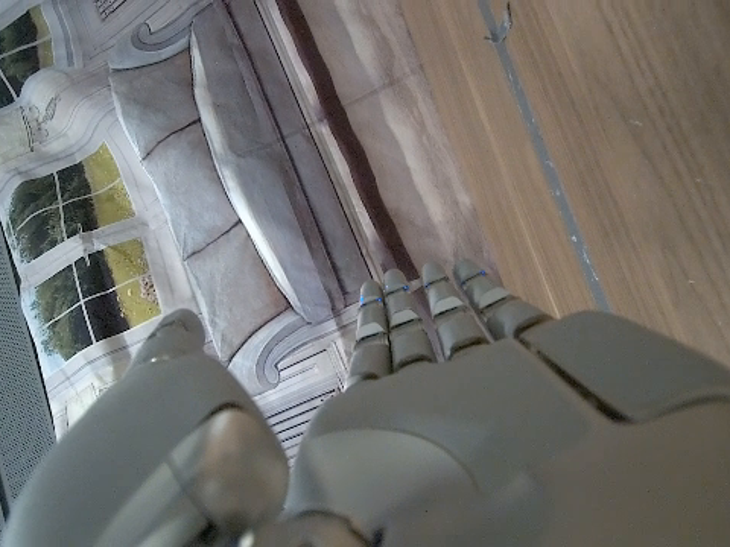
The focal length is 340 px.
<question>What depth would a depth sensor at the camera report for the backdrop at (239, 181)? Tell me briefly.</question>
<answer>Close to 56.7 cm.</answer>
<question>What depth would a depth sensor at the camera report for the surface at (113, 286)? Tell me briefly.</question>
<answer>Close to 59.9 cm.</answer>
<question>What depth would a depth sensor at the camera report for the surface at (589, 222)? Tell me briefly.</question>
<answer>Close to 25.8 cm.</answer>
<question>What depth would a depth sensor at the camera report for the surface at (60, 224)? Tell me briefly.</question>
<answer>Close to 61.9 cm.</answer>
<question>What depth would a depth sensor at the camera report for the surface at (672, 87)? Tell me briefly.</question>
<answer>Close to 16.0 cm.</answer>
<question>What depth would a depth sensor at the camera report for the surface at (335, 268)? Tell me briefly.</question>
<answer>Close to 53.9 cm.</answer>
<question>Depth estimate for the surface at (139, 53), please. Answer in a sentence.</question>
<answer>The surface at (139, 53) sits about 65.5 cm away.</answer>
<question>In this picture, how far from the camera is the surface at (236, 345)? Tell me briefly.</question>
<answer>58.4 cm.</answer>
